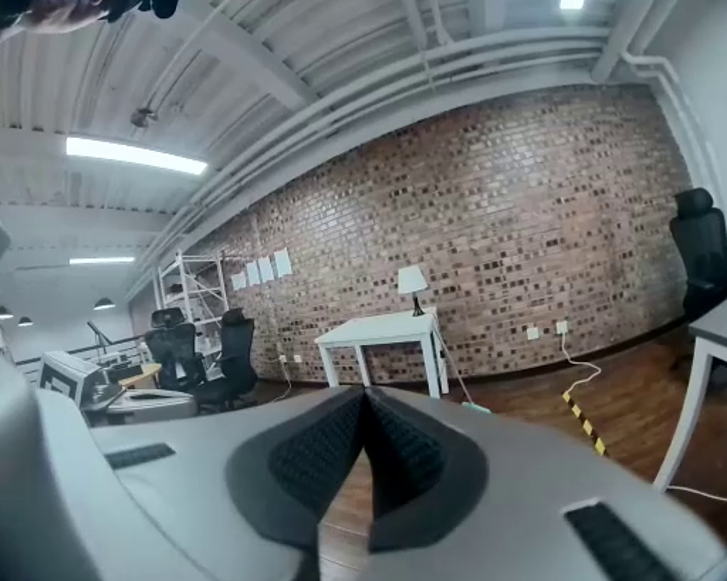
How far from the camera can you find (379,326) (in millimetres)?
1539

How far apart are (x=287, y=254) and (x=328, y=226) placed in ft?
1.917

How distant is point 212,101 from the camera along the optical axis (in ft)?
3.953

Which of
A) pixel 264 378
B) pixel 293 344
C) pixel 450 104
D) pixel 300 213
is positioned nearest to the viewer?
pixel 450 104

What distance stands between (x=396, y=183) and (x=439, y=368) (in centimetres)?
157.9

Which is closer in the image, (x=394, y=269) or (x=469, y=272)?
(x=469, y=272)

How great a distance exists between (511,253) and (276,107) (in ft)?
7.997

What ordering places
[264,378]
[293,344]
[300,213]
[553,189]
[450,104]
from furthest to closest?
1. [264,378]
2. [293,344]
3. [300,213]
4. [450,104]
5. [553,189]

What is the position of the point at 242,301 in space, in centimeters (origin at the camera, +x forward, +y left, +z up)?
(260.9, 160.2, -16.6)

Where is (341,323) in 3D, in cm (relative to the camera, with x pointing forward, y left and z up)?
(205.8, 21.3, -31.8)

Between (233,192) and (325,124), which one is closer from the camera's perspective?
(325,124)

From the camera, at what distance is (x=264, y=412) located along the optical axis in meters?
0.077

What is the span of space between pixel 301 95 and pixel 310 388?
284.2 cm

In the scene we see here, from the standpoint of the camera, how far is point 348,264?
1943 mm

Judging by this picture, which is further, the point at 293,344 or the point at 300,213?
the point at 293,344

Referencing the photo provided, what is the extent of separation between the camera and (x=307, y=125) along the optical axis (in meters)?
1.648

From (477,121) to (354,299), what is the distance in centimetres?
189.2

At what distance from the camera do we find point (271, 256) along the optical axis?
2296 mm

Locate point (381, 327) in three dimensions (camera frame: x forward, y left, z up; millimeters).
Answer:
(1480, -123, -259)

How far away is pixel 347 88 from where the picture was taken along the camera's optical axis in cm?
119.2

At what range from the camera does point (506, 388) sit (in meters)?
1.426

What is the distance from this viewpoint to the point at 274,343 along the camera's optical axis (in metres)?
2.457

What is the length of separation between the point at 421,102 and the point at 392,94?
0.869 feet
